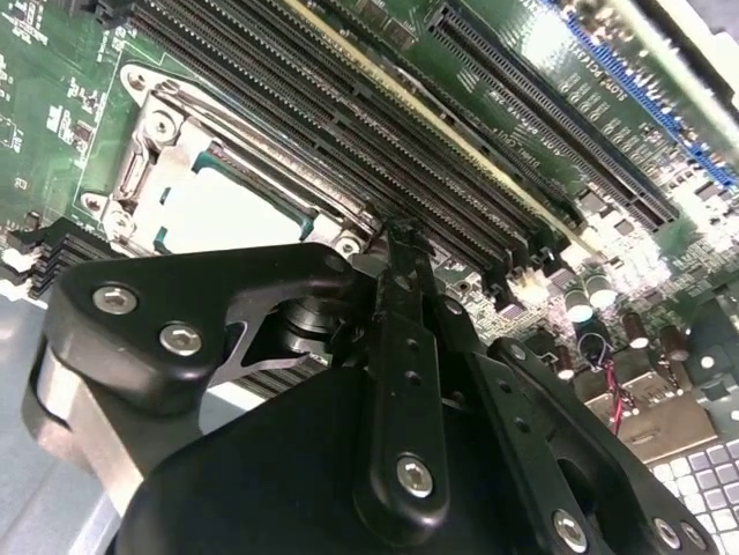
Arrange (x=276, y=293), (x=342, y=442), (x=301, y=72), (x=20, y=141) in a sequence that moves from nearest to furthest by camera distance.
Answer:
(x=342, y=442)
(x=276, y=293)
(x=301, y=72)
(x=20, y=141)

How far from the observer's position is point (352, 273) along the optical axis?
11.3 centimetres

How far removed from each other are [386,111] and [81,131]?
0.101 meters

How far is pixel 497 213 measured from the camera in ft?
0.471

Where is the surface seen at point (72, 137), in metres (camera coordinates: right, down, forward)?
(-0.098, -0.046, 0.151)

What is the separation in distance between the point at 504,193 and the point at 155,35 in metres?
0.109

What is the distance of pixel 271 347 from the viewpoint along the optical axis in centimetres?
10.7

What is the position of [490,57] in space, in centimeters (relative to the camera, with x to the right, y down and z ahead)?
(2.9, -5.2, 10.9)

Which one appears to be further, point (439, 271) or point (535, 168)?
point (439, 271)

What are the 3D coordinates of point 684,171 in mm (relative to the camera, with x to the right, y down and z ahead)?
(91, -30, 130)

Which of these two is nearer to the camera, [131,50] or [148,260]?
[148,260]

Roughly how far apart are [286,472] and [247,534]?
0.010 m

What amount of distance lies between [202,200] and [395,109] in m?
0.070

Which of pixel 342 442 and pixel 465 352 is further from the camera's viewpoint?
pixel 465 352

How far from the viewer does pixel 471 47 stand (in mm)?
109

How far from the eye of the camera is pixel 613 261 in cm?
15.2

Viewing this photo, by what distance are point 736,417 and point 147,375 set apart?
0.577ft

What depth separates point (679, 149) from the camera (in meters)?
0.126

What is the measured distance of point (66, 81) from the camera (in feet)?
0.455

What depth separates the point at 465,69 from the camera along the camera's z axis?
4.76 inches

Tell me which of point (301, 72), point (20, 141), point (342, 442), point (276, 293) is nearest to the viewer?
point (342, 442)

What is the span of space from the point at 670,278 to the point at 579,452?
0.300ft

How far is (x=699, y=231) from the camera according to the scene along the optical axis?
0.142 m
